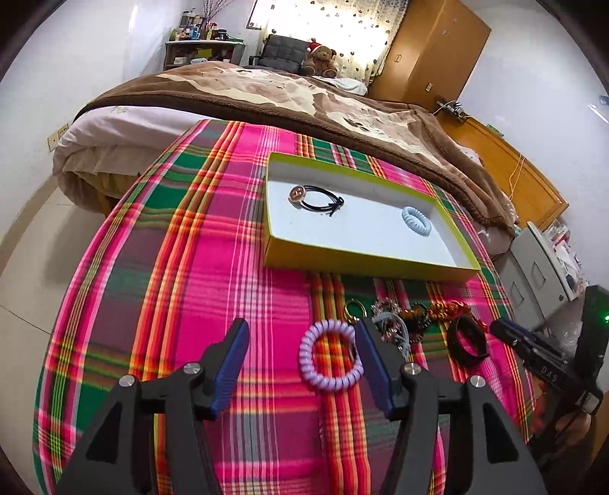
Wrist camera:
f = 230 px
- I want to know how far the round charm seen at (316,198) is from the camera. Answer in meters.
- Close to 0.271 m.
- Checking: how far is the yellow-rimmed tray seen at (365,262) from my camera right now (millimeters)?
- Looks like 196 mm.
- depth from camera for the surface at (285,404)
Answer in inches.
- Estimated at 5.1 in.
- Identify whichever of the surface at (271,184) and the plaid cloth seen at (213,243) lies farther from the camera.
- The surface at (271,184) is the farther one.
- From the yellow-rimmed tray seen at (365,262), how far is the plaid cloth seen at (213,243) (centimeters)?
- Best guess: 13.0 cm.
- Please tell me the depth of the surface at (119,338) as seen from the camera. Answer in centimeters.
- The camera is 11.5 cm from the surface at (119,338).
